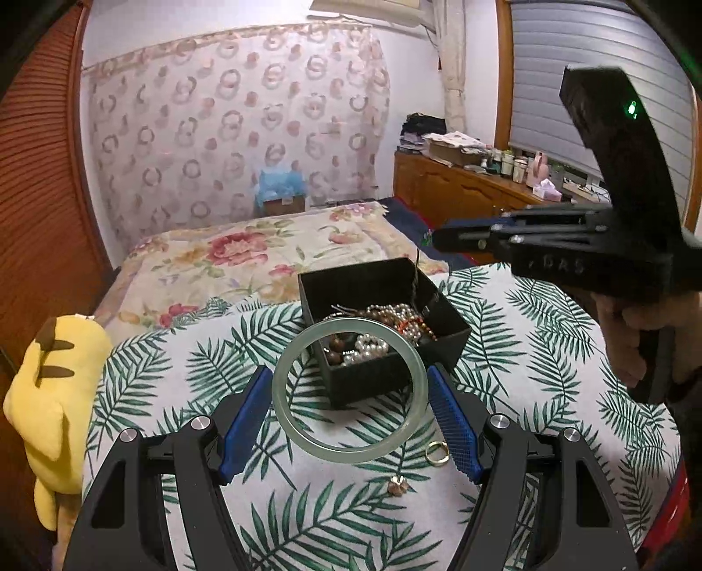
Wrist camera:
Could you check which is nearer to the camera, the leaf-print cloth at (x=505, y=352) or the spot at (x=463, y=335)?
spot at (x=463, y=335)
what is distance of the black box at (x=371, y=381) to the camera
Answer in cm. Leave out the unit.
20.7
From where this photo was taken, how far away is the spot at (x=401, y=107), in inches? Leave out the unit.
70.9
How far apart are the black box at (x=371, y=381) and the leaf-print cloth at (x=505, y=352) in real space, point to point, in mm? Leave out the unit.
167
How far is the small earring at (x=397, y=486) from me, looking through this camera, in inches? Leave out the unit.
6.3
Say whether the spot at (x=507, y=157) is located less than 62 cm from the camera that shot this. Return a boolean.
false
